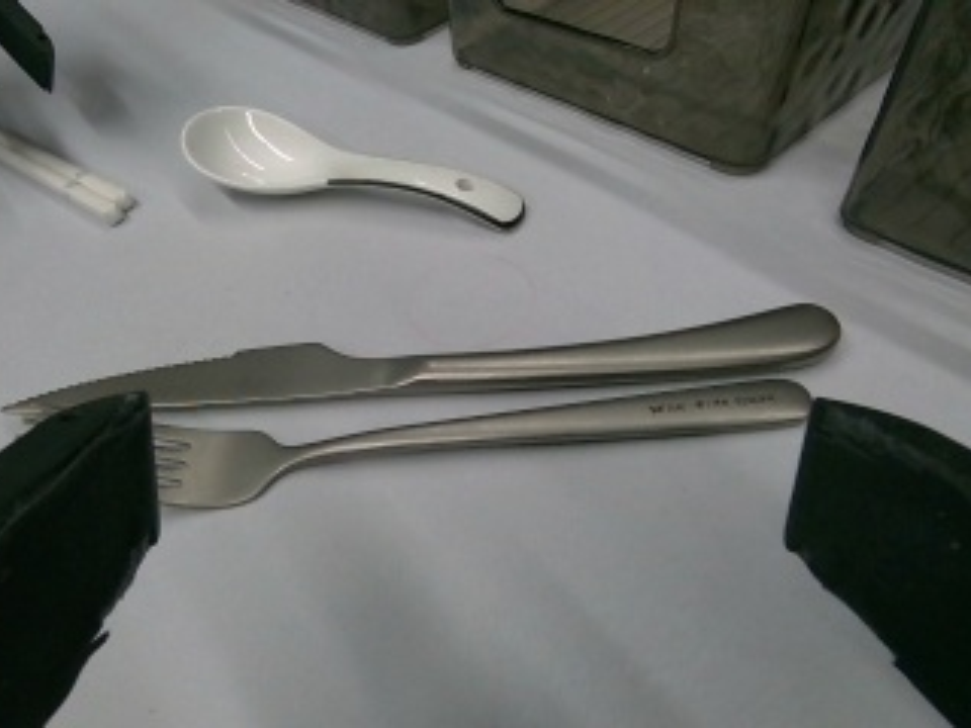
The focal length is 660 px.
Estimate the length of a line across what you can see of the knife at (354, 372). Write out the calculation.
Real size ≈ 22.7 cm
Edge pixels: (27, 398), (838, 334)
Size in pixels = √((838 - 27)² + (398 - 334)²) = 814 px
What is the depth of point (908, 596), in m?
0.072
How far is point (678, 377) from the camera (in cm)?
16.8
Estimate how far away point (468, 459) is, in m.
0.164
